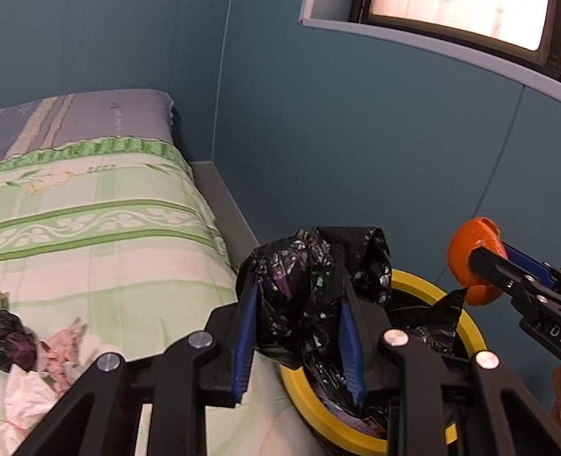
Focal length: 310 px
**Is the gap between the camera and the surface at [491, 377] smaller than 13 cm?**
Yes

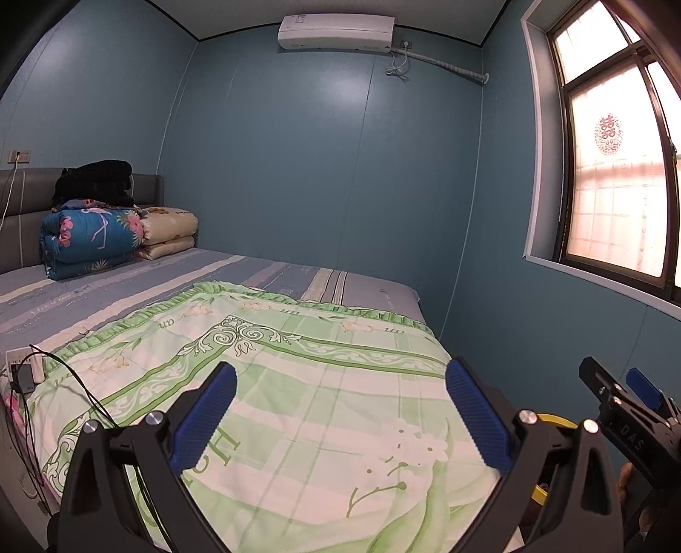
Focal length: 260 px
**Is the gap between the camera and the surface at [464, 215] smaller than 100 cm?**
No

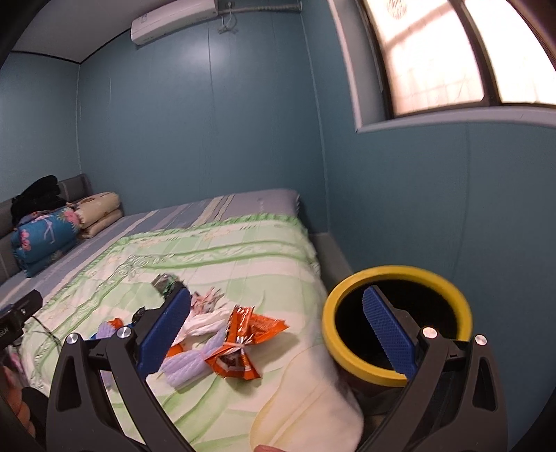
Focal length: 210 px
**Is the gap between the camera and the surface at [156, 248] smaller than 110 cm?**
Yes

